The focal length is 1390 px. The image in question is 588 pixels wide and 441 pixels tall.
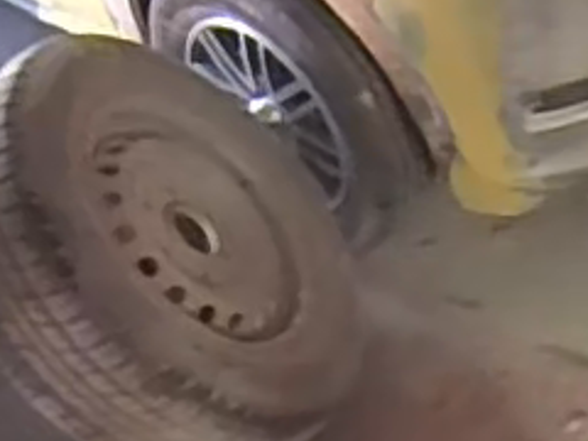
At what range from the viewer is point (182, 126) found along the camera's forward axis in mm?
2030

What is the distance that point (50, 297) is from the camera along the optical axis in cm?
166.1

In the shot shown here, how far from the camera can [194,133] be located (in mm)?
2042

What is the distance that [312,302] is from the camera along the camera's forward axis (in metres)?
2.009

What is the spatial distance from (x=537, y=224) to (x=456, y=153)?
13.76 inches

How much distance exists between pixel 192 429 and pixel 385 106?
58.8cm

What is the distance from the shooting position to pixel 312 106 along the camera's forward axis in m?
2.111

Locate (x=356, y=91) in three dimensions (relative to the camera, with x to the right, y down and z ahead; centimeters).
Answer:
(9.2, -18.7, 202.9)

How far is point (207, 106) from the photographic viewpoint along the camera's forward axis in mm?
2075

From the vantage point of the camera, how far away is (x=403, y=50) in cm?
183.8

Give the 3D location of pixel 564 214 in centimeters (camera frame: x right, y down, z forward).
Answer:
(43.4, -1.0, 220.5)

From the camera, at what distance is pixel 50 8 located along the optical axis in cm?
265.6

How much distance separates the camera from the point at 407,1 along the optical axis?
1795mm

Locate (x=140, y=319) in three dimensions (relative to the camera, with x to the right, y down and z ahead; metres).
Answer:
(-0.176, 0.116, 1.673)

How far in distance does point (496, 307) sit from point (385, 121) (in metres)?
0.344

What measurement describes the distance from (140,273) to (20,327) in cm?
17.3
